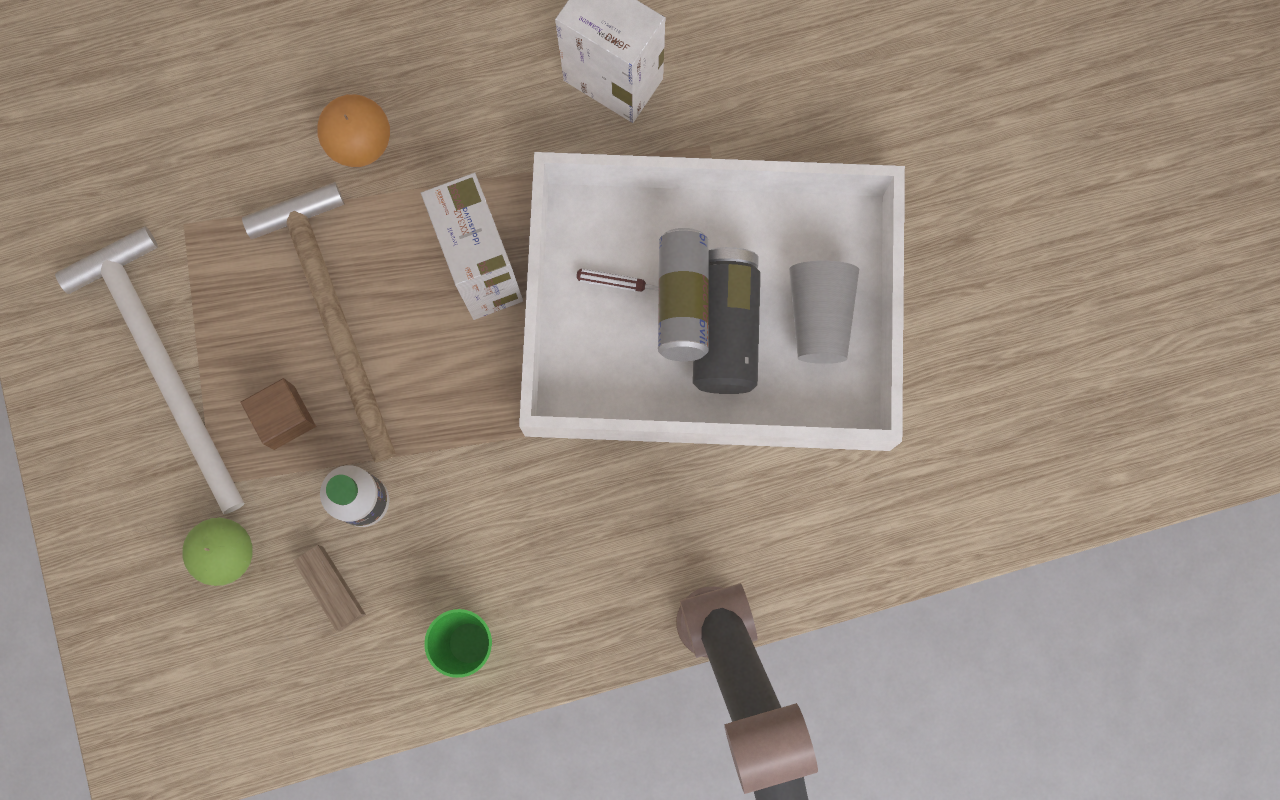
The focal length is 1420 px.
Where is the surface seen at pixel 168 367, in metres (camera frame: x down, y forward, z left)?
(-0.035, 1.555, 0.515)

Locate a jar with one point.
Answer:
(731, 323)

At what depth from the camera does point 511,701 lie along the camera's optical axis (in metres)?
1.517

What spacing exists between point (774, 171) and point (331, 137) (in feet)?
1.586

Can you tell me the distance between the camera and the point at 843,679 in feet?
7.249

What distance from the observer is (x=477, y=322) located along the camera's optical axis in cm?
158.4

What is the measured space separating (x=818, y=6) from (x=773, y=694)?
32.93 inches

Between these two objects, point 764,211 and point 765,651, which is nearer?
point 764,211

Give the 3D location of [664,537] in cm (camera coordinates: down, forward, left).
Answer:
(14.9, 154.6, -2.7)

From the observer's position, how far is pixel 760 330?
1579 millimetres

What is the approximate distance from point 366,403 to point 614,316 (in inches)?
11.32

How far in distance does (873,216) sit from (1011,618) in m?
0.889

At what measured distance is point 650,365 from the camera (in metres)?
1.573

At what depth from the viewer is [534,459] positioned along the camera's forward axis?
5.119 feet

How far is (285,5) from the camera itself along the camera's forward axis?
5.412 ft

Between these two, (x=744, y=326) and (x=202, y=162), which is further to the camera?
(x=202, y=162)

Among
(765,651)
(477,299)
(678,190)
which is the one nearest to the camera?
(477,299)

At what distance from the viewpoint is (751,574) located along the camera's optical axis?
153.9 cm
